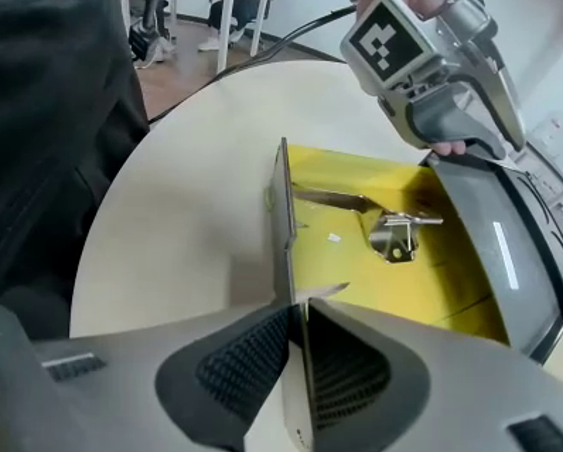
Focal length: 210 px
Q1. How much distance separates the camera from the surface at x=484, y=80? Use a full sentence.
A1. The camera is separated from the surface at x=484, y=80 by 4.0 inches.

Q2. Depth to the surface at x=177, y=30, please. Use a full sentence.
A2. The photo places the surface at x=177, y=30 at a depth of 78.3 inches.

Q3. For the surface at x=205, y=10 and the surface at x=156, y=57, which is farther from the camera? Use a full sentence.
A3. Ranking the surface at x=205, y=10 and the surface at x=156, y=57 by depth, the farther comes out as the surface at x=205, y=10.

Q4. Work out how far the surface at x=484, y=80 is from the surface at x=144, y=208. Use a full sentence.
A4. The direct distance between the surface at x=484, y=80 and the surface at x=144, y=208 works out to 11.9 inches.

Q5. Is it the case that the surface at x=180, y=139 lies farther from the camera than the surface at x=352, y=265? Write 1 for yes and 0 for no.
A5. 1

